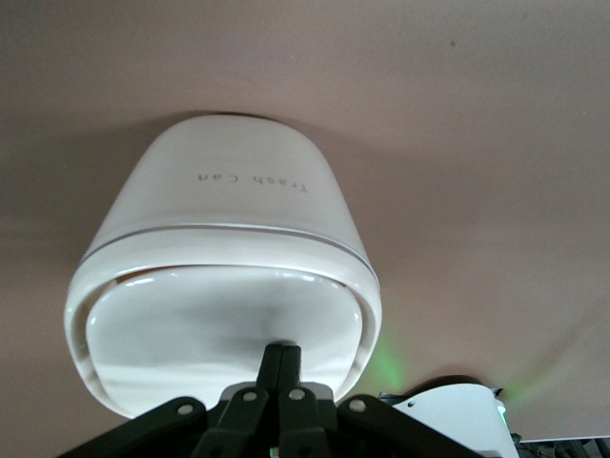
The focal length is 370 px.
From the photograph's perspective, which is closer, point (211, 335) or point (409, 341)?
point (211, 335)

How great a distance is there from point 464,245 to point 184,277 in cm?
26.9

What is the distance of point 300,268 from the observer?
0.426 feet

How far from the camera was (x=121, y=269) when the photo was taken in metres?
0.123

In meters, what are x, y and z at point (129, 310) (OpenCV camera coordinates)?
(-0.065, 0.029, 0.131)

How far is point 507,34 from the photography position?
214 millimetres

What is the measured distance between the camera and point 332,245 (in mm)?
140

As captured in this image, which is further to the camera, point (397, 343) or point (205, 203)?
point (397, 343)

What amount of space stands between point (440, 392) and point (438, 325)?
0.130 meters

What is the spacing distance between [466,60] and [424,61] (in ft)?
0.087

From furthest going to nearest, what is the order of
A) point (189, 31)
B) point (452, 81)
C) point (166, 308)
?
point (452, 81)
point (189, 31)
point (166, 308)

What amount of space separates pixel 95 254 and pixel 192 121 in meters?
0.114

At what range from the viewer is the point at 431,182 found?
0.277 m

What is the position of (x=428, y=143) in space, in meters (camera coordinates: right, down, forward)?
(0.083, -0.060, 0.255)

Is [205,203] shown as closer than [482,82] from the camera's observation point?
Yes

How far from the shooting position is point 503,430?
45.7cm

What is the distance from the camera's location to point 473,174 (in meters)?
0.276

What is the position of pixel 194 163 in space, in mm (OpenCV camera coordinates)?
(-53, -30, 170)

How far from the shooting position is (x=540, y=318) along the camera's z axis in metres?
0.414

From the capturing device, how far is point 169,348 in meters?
0.147

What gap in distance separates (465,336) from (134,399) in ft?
1.203

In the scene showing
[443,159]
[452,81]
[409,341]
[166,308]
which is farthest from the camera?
[409,341]

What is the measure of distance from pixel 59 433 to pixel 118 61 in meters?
0.496
